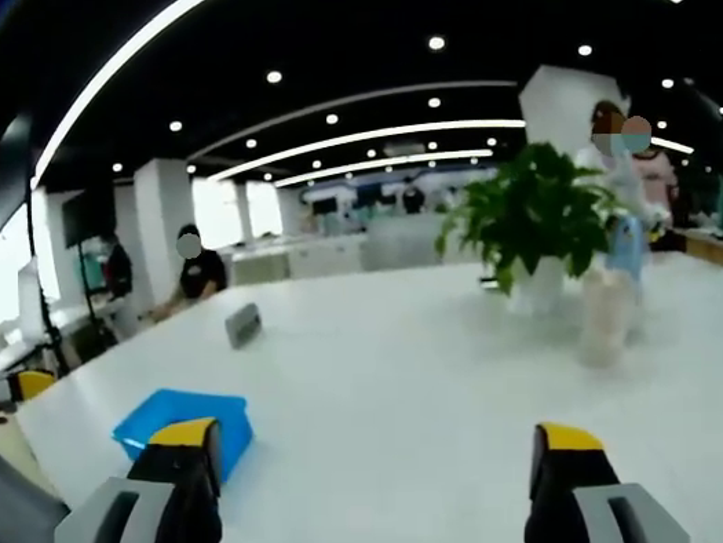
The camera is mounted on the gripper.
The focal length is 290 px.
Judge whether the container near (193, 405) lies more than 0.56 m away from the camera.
nope
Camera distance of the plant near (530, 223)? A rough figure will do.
about 0.4 m
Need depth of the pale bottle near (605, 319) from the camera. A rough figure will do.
about 0.3 m
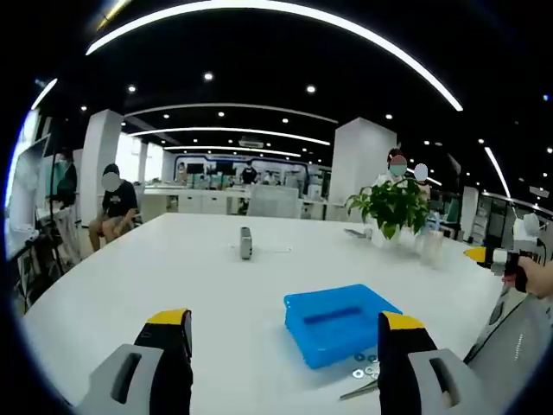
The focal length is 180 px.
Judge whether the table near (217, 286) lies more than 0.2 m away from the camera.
yep
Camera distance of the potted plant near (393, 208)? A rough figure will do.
about 0.6 m
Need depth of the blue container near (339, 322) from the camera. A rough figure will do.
about 0.3 m
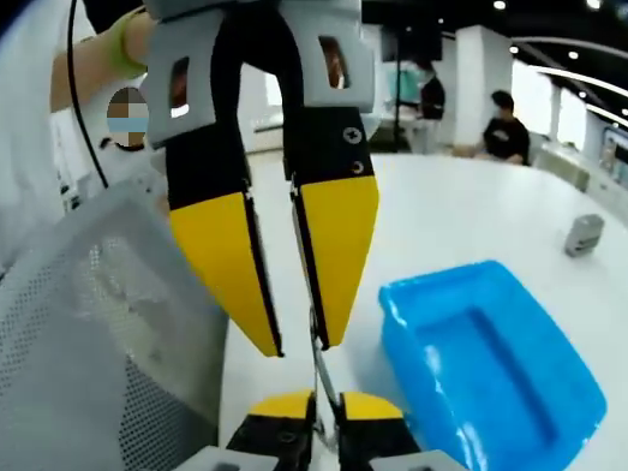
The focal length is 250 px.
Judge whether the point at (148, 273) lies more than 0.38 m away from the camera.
nope
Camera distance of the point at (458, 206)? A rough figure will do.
about 0.4 m
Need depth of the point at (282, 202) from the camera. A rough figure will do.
about 0.4 m
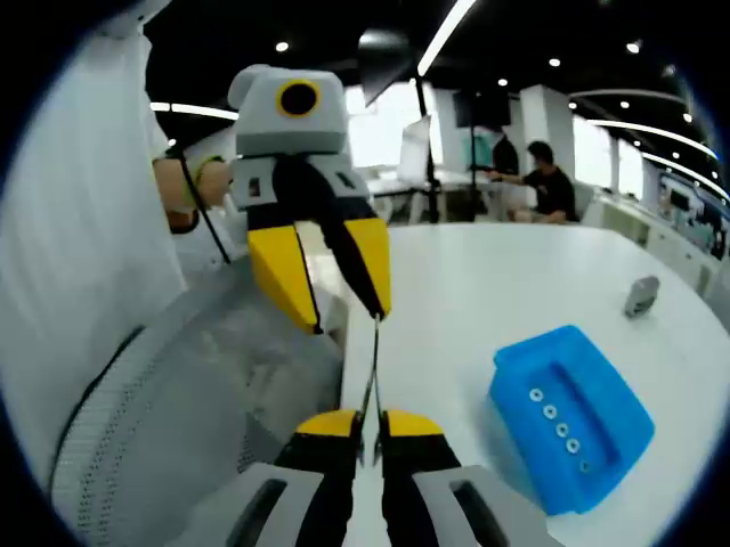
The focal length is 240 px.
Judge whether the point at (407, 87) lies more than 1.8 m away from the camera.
yep
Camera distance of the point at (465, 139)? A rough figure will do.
about 1.5 m
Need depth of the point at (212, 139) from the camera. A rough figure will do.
about 3.3 m
